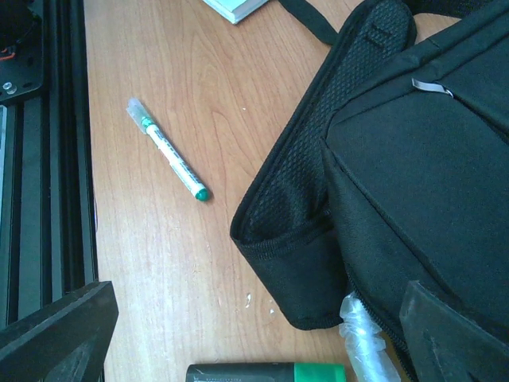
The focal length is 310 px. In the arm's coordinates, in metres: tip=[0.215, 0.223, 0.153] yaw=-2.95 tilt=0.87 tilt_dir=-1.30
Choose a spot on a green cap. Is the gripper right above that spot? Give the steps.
Green cap: at (203, 194)
Where the gripper would land: (278, 315)
Error right in the image ≈ -0.060 m
Error up in the image ≈ 0.093 m
Image right, in the arm's axes = (cos(yaw), sin(yaw)) = (cos(-2.95), sin(-2.95)) = (-0.982, -0.190)
Image up, in the arm's axes = (-sin(yaw), cos(yaw)) = (0.190, -0.982)
Move = error right × image right + error up × image up = -0.060 × (-0.982, -0.190) + 0.093 × (0.190, -0.982) = (0.077, -0.080) m
Goal = tip + move = (0.215, 0.223) + (0.077, -0.080) = (0.292, 0.143) m
Length of the move = √(0.077² + (-0.080)²) = 0.111 m
Lined up (within 0.02 m)? 0.111 ≥ 0.02, so no
